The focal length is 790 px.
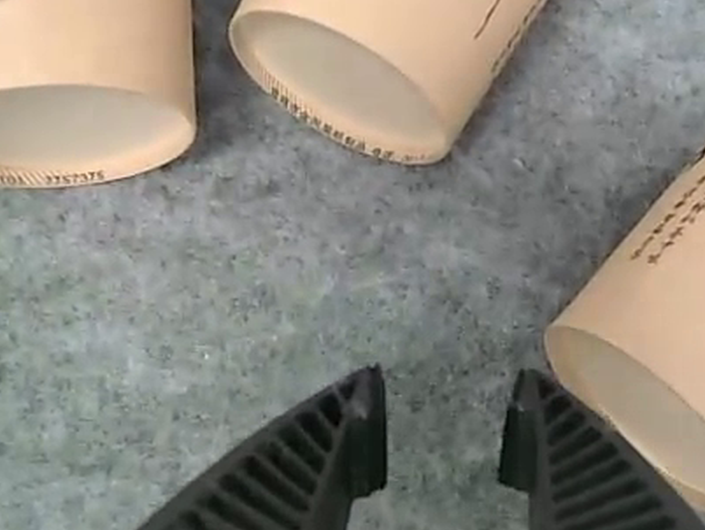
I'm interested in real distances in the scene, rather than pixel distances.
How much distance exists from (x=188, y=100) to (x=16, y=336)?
6.3cm

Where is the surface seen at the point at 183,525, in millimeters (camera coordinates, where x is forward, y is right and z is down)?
(96, -20, 30)

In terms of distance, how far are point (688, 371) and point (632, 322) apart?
0.042 feet

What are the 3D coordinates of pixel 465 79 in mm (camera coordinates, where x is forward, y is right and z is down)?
(155, 22, -36)

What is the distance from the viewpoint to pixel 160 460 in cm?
16.4

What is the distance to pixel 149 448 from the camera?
165 millimetres

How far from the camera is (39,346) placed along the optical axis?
17.1 cm

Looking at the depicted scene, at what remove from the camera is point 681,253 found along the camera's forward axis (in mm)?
140

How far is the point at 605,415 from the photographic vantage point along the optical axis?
17.2 centimetres

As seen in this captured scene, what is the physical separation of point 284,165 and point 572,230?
0.232 ft

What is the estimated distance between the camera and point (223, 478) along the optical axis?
0.340 ft

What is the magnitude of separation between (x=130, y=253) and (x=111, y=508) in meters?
0.053

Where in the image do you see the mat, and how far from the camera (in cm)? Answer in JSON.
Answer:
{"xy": [220, 290], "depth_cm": 17.8}

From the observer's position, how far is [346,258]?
182mm

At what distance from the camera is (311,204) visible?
0.186 m

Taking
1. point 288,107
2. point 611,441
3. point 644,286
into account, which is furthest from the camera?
point 288,107

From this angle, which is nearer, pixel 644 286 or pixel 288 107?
pixel 644 286

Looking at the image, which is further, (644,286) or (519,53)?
(519,53)
